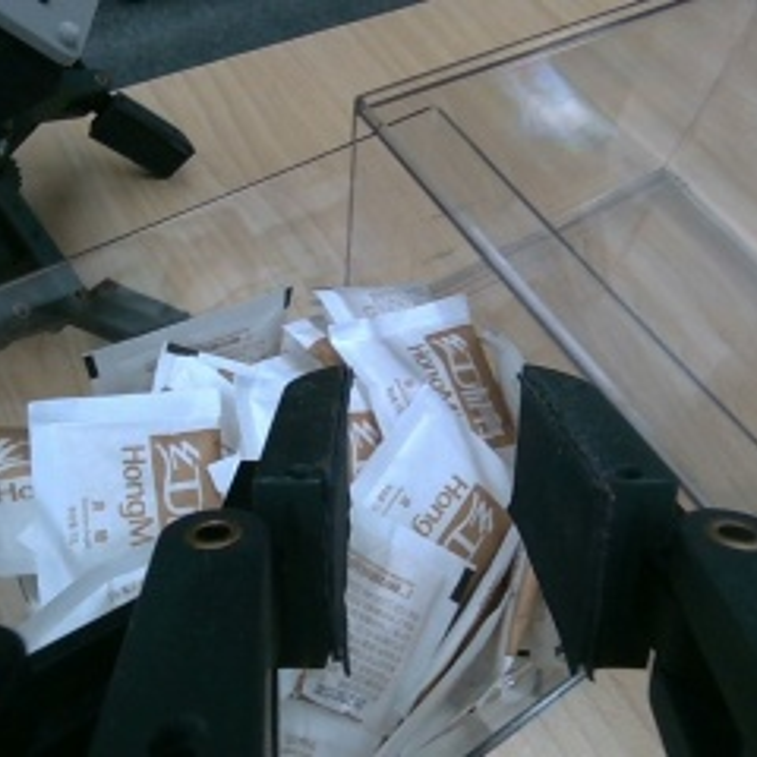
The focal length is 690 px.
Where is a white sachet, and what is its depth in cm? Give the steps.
Position in the image: (124, 449)
Endpoints: (39, 501), (212, 488)
Size in the image = √((212 − 39)² + (501 − 488)²) = 173 px
Real size ≈ 4.3 cm
Distance = focal length × real size / size in the image = 690 × 4.3 / 173 = 17.2 cm
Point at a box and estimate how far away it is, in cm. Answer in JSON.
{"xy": [714, 187], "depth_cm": 33.2}
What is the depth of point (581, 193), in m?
0.33
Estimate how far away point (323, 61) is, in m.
0.38
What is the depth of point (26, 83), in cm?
20.4
